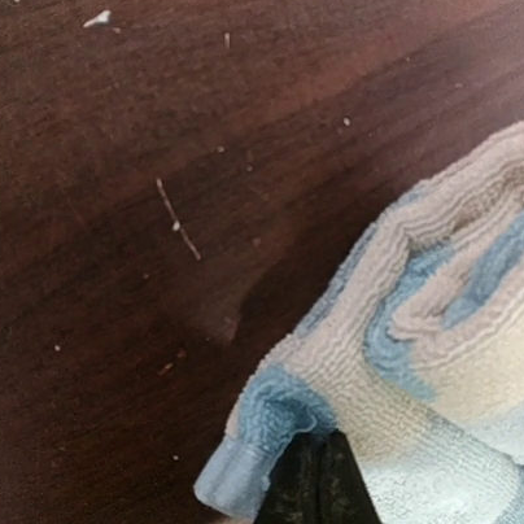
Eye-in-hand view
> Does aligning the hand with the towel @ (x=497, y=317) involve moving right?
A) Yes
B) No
A) Yes
